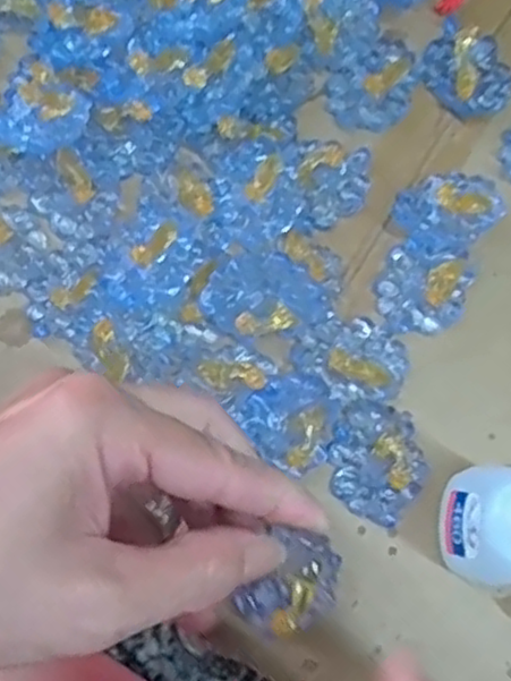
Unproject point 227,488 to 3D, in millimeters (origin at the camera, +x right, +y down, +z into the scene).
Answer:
(-7, 39, 203)

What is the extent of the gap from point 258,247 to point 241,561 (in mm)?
106

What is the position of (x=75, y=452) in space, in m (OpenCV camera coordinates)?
(-0.042, 0.026, 0.181)

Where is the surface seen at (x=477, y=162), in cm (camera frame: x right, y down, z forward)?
(8.1, -6.5, 29.2)

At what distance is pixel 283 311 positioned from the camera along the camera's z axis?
25.4cm

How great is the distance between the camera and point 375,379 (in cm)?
26.3

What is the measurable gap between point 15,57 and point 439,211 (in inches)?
6.46

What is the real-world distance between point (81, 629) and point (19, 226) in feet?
0.490

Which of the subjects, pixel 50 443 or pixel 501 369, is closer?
pixel 50 443

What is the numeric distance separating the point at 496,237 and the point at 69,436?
176 mm

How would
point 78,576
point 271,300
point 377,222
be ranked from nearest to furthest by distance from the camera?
1. point 78,576
2. point 271,300
3. point 377,222

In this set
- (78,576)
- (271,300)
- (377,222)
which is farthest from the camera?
(377,222)

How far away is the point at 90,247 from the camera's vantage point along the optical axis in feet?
0.885

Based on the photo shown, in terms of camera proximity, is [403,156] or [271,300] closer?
[271,300]

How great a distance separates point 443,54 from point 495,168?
0.154 ft

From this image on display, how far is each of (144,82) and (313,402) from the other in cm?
12.8

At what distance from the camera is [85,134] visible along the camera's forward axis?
0.272m

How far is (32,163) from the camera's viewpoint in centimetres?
27.2

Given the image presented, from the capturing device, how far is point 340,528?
26.0 centimetres

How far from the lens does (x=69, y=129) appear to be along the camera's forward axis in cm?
26.5

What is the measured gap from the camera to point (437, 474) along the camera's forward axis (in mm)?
264

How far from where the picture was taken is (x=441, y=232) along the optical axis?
27.4 centimetres
